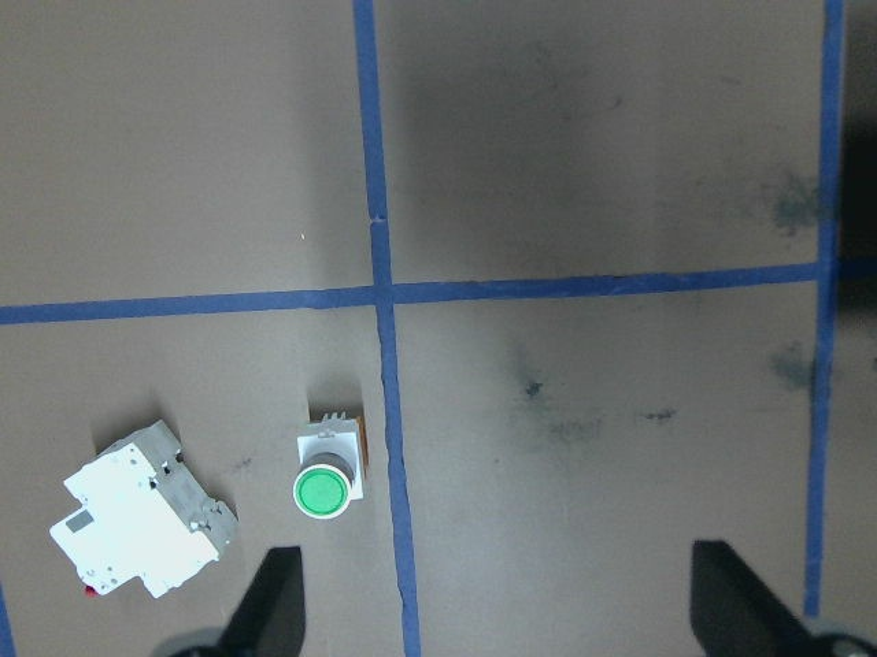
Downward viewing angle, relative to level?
80 degrees
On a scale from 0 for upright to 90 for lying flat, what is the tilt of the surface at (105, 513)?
89 degrees
